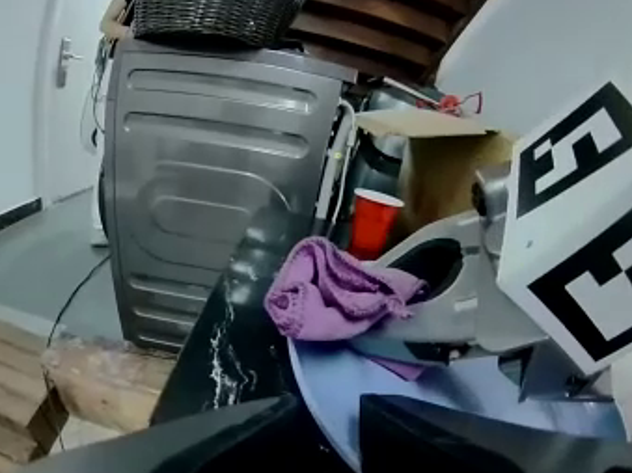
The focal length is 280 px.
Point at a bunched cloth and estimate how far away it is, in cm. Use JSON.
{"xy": [330, 285], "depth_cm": 13.5}
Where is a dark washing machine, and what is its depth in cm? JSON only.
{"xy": [206, 194], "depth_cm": 58.9}
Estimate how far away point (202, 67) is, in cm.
47.7
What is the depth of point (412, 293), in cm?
15.0
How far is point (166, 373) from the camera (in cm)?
70.5
